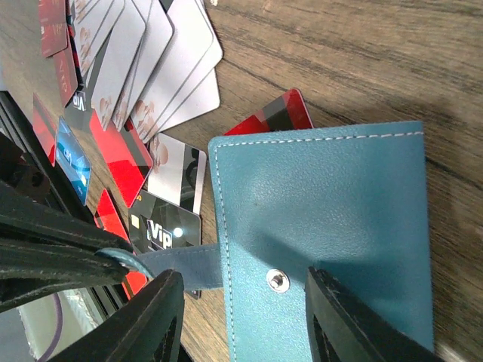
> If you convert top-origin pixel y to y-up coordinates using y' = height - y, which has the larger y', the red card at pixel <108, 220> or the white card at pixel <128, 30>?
the white card
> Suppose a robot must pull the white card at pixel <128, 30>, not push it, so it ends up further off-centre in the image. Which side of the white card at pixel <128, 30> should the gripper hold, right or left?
left
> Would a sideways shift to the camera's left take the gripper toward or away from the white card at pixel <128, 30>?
toward
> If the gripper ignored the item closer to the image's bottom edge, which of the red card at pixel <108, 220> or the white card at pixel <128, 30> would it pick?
the white card
